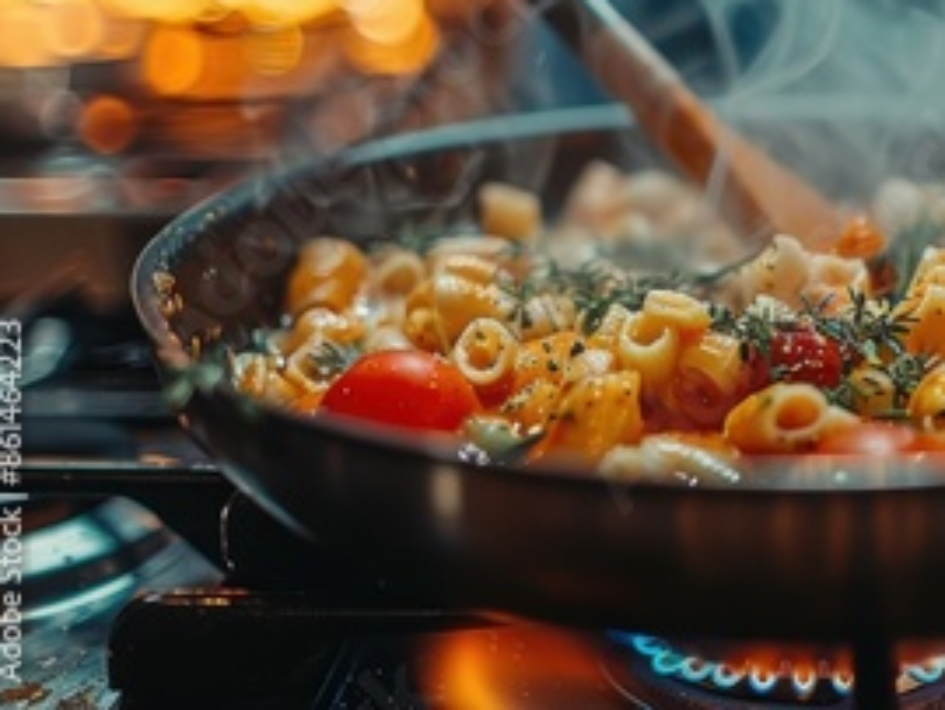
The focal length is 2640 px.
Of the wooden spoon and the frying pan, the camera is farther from the wooden spoon.
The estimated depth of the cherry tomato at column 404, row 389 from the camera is 55.1 cm.
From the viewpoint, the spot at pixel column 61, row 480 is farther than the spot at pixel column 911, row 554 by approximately 10.3 cm.
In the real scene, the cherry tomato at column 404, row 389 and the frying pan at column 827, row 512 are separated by 13.0 cm, point to point.
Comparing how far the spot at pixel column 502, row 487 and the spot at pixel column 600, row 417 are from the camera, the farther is the spot at pixel column 600, row 417.
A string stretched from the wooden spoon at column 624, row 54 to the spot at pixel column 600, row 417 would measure 13.7 cm.
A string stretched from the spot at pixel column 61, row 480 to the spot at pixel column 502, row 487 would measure 14.8 cm.
